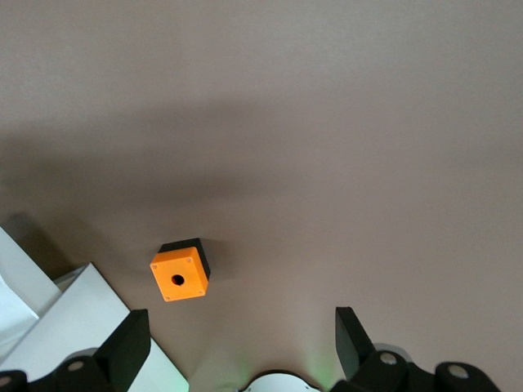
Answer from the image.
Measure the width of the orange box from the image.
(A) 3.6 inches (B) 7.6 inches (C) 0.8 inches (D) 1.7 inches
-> (A) 3.6 inches
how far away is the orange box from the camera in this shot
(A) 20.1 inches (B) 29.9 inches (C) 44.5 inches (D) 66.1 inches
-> (A) 20.1 inches
